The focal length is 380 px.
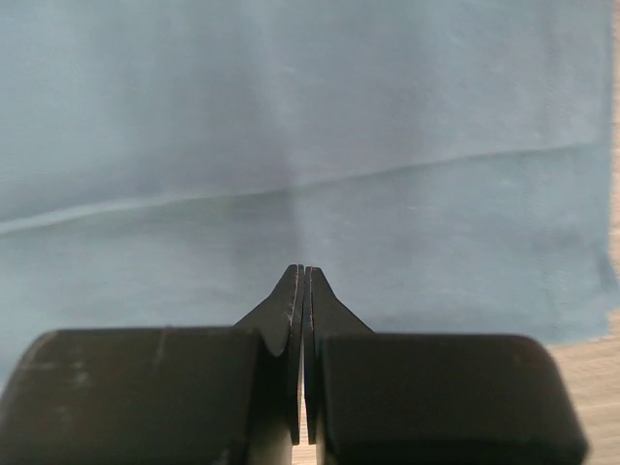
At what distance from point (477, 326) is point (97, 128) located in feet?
0.706

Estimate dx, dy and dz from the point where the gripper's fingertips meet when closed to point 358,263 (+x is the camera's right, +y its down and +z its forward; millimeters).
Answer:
(27, -2, 43)

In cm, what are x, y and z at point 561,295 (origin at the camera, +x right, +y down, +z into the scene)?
(12.9, 3.3, 19.5)

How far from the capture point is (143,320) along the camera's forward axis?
0.662 ft

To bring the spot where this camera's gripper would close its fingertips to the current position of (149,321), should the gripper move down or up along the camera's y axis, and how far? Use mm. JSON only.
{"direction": "down", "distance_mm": 30}

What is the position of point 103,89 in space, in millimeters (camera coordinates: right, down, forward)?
(-98, -67, 176)

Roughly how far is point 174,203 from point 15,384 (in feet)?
0.535

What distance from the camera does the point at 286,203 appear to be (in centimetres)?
18.6

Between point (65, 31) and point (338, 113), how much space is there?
13.0 cm

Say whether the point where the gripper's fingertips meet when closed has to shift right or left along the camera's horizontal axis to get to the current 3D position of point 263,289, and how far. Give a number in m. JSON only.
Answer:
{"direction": "left", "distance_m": 0.022}

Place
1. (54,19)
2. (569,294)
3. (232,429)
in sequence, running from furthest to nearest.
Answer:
(569,294) → (54,19) → (232,429)

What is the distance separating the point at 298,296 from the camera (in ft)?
0.361

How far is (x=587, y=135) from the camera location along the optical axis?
0.577 ft

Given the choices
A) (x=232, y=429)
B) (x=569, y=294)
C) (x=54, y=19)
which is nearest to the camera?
(x=232, y=429)

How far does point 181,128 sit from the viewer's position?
0.588 feet

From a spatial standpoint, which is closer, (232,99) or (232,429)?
(232,429)

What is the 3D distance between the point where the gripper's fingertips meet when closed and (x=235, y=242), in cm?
5.6

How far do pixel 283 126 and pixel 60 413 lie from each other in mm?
161

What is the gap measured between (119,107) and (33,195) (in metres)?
0.064

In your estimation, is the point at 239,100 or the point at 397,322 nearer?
the point at 239,100

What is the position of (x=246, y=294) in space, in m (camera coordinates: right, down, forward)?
(-0.034, 0.033, 0.197)

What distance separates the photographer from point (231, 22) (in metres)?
0.168

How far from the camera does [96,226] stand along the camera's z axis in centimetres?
19.1

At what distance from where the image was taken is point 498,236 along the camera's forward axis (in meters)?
0.188

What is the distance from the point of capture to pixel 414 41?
0.168 metres

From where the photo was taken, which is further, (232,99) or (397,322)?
(397,322)
